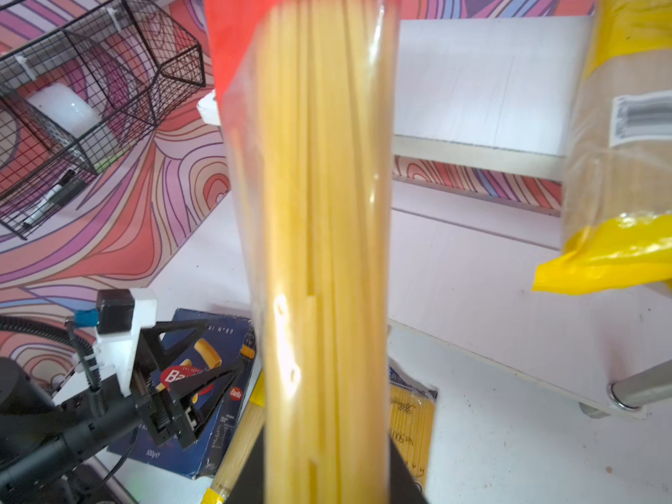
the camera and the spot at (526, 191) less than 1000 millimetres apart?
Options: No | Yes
Yes
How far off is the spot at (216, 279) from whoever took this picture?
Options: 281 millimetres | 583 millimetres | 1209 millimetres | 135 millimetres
583 millimetres
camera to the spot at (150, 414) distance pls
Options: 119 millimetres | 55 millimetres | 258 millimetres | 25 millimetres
258 millimetres
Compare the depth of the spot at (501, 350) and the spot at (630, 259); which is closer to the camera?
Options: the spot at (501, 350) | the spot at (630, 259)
the spot at (630, 259)
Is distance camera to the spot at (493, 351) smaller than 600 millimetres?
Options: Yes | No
Yes
